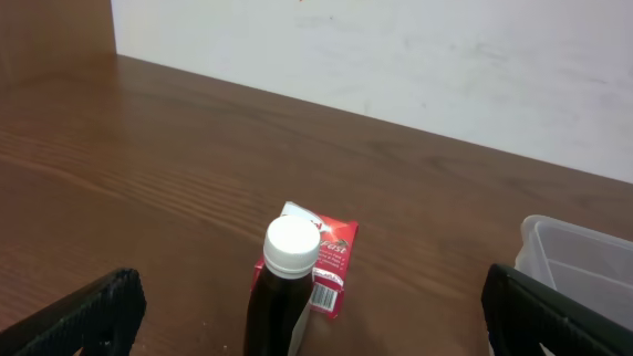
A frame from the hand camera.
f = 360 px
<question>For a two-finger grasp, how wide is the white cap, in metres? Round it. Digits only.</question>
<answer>0.03</answer>
